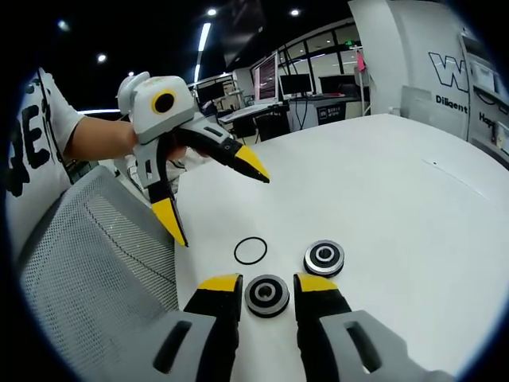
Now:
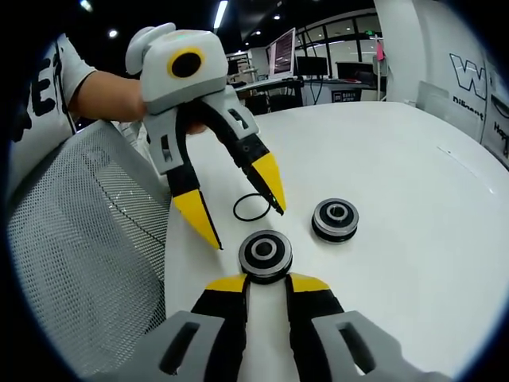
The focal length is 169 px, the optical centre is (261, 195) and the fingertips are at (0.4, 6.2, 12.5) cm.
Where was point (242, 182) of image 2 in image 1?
[239, 221]
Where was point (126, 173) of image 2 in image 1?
[129, 219]
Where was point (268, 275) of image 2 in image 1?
[270, 312]
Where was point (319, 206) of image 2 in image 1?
[309, 249]
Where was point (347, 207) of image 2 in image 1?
[334, 248]
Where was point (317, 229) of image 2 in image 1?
[309, 270]
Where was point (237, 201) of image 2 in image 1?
[237, 245]
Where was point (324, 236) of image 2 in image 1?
[316, 274]
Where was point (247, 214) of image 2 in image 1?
[247, 258]
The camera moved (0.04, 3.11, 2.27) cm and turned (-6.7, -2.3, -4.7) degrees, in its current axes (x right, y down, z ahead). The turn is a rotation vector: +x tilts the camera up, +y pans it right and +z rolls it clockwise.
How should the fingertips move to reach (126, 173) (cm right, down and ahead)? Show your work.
In image 1: (129, 219)
Lens distortion: too large to triangulate
Depth by eye ≈ 19.7 cm
Right of the camera ≈ -21.1 cm
Down from the camera ≈ -3.4 cm
From the fingertips = (right, down, depth) - fingertips = (-21.1, -3.4, 19.7) - (0.4, 6.2, 12.5) = (-21.5, -9.6, 7.2) cm
Between the fingers? no
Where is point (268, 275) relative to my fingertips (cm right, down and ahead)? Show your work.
In image 1: (270, 312)
Lens distortion: too large to triangulate
Depth by eye ≈ 10.9 cm
Right of the camera ≈ 0.5 cm
Down from the camera ≈ 5.6 cm
From the fingertips = (right, down, depth) - fingertips = (0.5, 5.6, 10.9) - (0.4, 6.2, 12.5) = (0.1, -0.6, -1.6) cm
Between the fingers? yes
